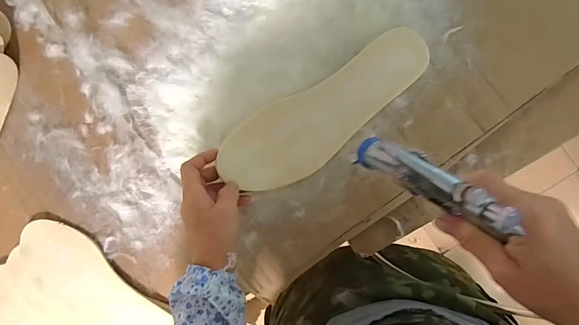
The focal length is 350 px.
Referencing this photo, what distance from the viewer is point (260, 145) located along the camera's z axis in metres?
0.40

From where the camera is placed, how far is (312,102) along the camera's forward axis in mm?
401

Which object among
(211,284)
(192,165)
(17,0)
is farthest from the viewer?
(17,0)

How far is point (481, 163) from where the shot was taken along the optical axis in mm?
426

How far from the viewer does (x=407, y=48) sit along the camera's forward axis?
0.39 meters

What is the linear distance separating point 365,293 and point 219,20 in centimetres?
39.5

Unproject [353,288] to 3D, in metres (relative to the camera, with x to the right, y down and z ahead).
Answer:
(0.087, 0.171, 0.476)

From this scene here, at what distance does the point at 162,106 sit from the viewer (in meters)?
0.44

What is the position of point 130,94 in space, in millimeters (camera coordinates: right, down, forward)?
(-198, -85, 435)

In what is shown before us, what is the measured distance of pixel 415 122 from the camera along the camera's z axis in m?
0.41

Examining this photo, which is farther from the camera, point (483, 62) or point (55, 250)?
point (55, 250)

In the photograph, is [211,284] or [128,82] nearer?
[211,284]

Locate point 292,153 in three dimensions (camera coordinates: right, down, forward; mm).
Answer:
(4, -11, 409)

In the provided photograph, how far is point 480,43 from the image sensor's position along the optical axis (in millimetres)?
405

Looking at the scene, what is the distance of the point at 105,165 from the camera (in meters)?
0.48

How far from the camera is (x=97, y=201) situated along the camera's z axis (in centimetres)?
48.9

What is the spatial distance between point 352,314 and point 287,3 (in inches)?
15.02

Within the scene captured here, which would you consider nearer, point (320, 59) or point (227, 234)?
point (227, 234)

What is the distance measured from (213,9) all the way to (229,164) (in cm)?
19.6

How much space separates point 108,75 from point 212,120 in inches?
5.38

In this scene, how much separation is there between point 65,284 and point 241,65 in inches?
15.08

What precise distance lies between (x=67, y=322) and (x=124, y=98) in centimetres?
32.3

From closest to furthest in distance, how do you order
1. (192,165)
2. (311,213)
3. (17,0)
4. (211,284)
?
(211,284)
(192,165)
(311,213)
(17,0)
